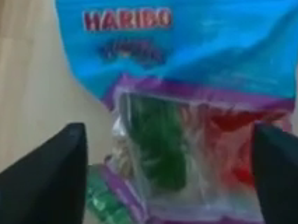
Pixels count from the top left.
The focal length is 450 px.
Question: I'd like the distance from the camera to the blue Haribo packet @ [182, 45]. A rough figure will do. Tell me briefly.
Answer: 113 mm.

Question: From this vantage point, how far off is the point at [212, 181]? A rough figure will do. Tell me briefly.
Answer: Approximately 115 mm.

Question: Who's farther from the camera here, the point at [184, 1] or the point at [3, 20]? Answer in a sentence.
Answer: The point at [3, 20] lies farther out.

